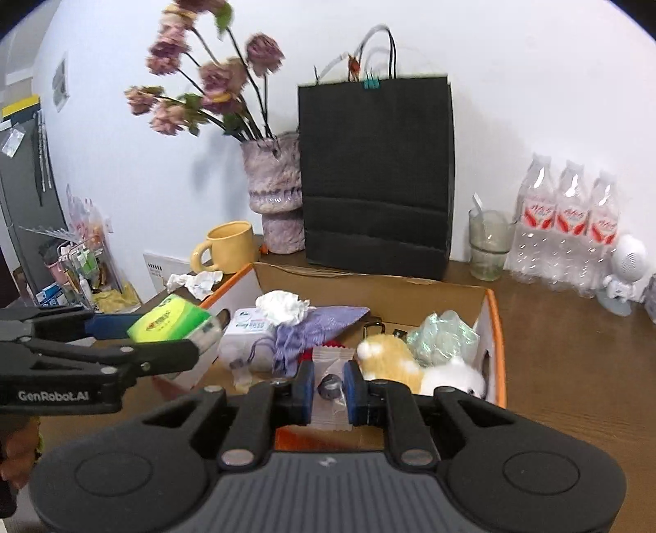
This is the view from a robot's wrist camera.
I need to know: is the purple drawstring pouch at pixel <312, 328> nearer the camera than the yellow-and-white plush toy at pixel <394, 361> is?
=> nope
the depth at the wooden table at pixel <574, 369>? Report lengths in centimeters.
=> 28.8
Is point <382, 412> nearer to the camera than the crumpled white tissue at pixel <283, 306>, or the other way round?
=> point <382, 412>
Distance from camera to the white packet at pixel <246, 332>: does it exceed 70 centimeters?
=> nope
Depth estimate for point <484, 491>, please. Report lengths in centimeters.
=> 4.2
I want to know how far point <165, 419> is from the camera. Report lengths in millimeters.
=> 70
